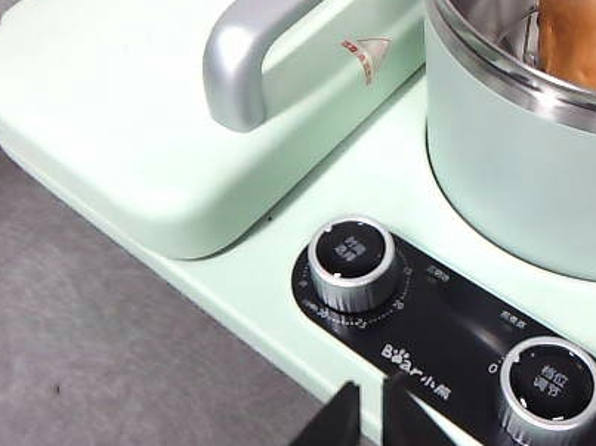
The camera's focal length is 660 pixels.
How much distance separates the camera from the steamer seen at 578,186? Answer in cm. Approximately 20.8 centimetres.
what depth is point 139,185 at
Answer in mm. The camera is 269 millimetres from point 139,185.
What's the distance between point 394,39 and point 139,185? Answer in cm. Close to 12.9 centimetres.
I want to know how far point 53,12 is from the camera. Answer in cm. 34.2 centimetres, roughly.
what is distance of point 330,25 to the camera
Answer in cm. It's roughly 29.5 centimetres from the lens.
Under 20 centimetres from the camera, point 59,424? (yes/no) No.
